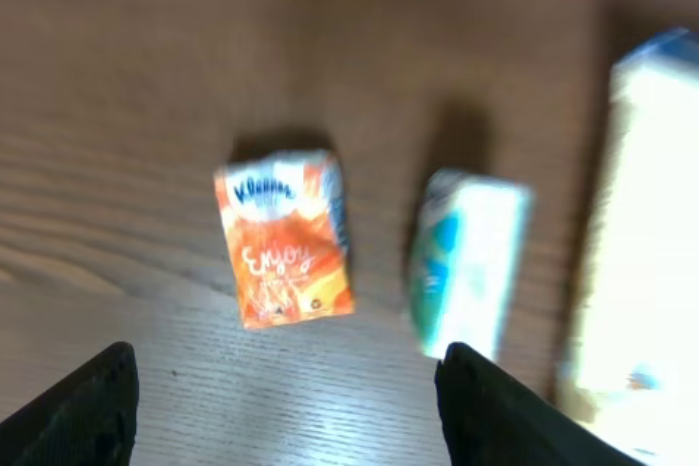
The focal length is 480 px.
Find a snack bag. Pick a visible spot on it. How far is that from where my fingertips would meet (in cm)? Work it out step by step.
Where the fingertips would meet: pixel (278, 371), depth ≈ 9.5 cm
Snack bag: pixel (277, 192), depth ≈ 20.7 cm
Forward = object depth - fingertip depth = 20.7 - 9.5 = 11.2 cm
Right of the fingertips ≈ -0.2 cm
Down from the fingertips ≈ -3.8 cm
Total distance = sqrt(forward^2 + right^2 + down^2) = sqrt(11.2^2 + (-0.2)^2 + (-3.8)^2) = 11.8 cm
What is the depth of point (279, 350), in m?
0.248
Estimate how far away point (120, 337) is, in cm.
25.4
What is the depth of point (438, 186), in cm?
20.9
